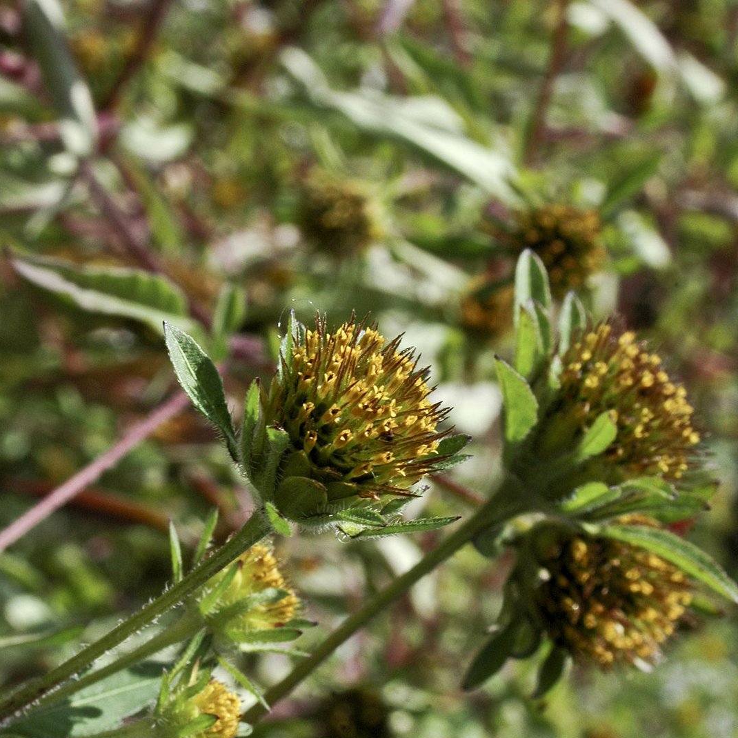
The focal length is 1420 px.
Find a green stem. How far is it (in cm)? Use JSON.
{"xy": [92, 651], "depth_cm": 11.0}
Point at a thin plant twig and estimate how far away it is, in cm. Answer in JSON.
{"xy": [71, 487], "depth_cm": 14.6}
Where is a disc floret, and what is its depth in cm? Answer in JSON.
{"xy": [354, 413], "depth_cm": 11.3}
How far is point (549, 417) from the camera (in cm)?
13.6
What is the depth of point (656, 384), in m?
0.139
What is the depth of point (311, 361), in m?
0.114
